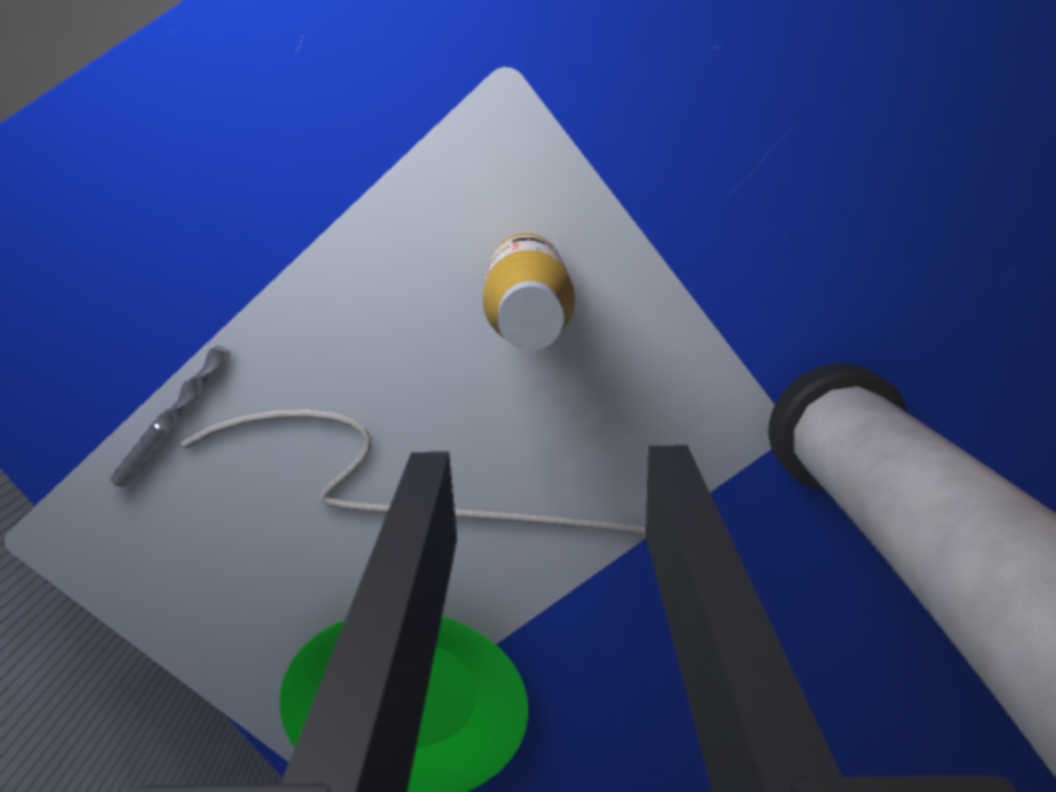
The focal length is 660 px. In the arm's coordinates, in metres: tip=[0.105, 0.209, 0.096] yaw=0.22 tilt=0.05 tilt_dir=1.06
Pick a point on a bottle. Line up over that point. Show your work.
Bottle: pixel (530, 299)
Spot straight below the gripper: (528, 295)
Gap right in the image: about 0.001 m
Gap up in the image: about -0.001 m
Image right, in the arm's axes = (cos(yaw), sin(yaw)) = (cos(0.22), sin(0.22)) = (0.976, 0.218)
Image up, in the arm's axes = (-sin(yaw), cos(yaw)) = (-0.218, 0.976)
Move = gap right * image right + gap up * image up = 0.001 * (0.976, 0.218) + (-0.001) * (-0.218, 0.976) = (0.001, -0.001) m
Target = tip + move = (0.105, 0.209) + (0.001, -0.001) = (0.106, 0.208) m
Length of the move = sqrt(0.001^2 + (-0.001)^2) = 0.001 m
Lined up to begin with (within 0.02 m)? 0.001 < 0.02, so yes
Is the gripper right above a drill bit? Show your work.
Drill bit: pixel (167, 419)
Spot straight below the gripper: (528, 295)
Gap right in the image: about -0.247 m
Gap up in the image: about -0.102 m
Image right, in the arm's axes = (cos(yaw), sin(yaw)) = (cos(0.22), sin(0.22)) = (0.976, 0.218)
Image up, in the arm's axes = (-sin(yaw), cos(yaw)) = (-0.218, 0.976)
Move = gap right * image right + gap up * image up = -0.247 * (0.976, 0.218) + (-0.102) * (-0.218, 0.976) = (-0.219, -0.153) m
Target = tip + move = (0.105, 0.209) + (-0.219, -0.153) = (-0.114, 0.056) m
Length of the move = sqrt((-0.219)^2 + (-0.153)^2) = 0.267 m
Lined up (within 0.02 m)? 0.267 >= 0.02, so no
